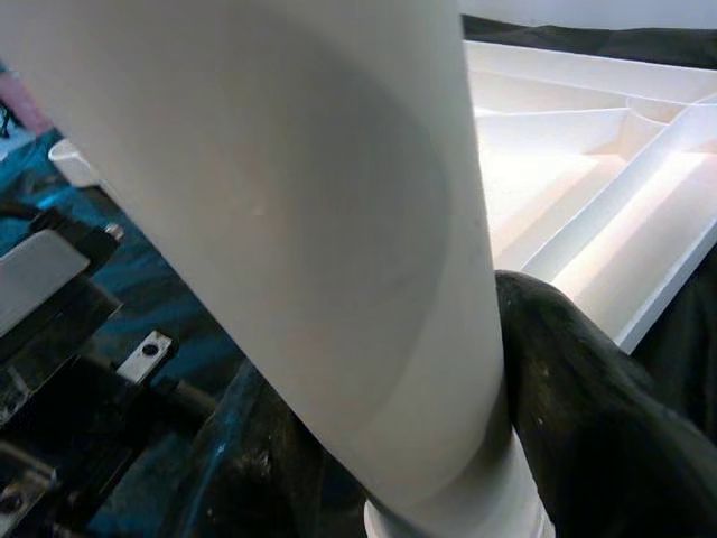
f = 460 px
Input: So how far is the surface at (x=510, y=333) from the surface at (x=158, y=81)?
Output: 5.6 cm.
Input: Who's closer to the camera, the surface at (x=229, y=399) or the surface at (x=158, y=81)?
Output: The surface at (x=158, y=81).
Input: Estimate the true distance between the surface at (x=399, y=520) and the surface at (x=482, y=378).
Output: 3.0 cm.
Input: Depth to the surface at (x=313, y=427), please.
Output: 6.2 cm.
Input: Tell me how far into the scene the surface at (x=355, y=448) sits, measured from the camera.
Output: 6.3 cm.
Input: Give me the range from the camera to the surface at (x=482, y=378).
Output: 6.4 cm.
